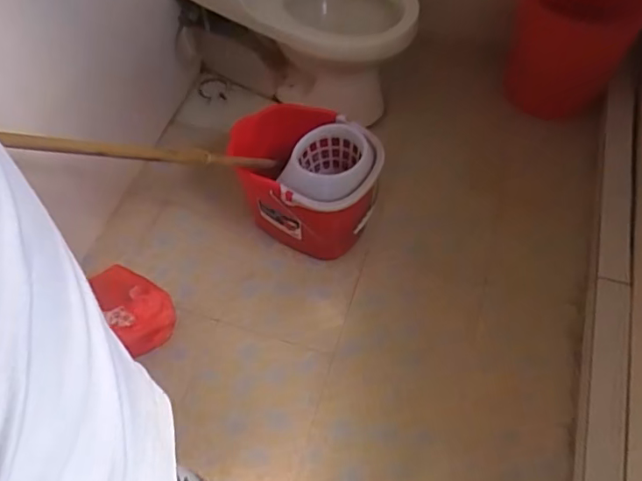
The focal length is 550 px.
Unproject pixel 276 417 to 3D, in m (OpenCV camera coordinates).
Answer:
(-0.105, 0.414, 1.270)

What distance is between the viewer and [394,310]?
140.9 cm

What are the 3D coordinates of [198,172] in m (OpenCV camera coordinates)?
(-0.363, -0.201, 1.591)

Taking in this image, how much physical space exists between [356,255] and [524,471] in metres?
0.623

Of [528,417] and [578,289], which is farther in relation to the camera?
[578,289]

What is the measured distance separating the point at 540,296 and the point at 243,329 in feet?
2.488

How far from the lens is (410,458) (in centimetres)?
121.6

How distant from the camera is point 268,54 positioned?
1.585 m

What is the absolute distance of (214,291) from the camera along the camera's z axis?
1399 mm

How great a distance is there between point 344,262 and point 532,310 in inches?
19.04

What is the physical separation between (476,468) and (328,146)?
806 millimetres

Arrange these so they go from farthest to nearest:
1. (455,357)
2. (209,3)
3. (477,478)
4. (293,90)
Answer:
1. (293,90)
2. (209,3)
3. (455,357)
4. (477,478)

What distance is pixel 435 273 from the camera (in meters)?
1.444

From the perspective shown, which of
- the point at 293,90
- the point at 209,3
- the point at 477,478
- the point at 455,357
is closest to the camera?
the point at 477,478

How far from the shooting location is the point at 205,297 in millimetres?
1393

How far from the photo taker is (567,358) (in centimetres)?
134.6

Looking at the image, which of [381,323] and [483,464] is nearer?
[483,464]

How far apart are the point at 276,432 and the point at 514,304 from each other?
2.215 ft

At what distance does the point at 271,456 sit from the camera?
3.982 ft

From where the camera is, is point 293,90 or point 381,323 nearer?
point 381,323

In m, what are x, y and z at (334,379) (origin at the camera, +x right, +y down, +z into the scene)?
(0.030, 0.336, 1.318)

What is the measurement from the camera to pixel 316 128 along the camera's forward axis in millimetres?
1331

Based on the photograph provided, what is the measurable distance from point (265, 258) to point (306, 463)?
0.524 meters
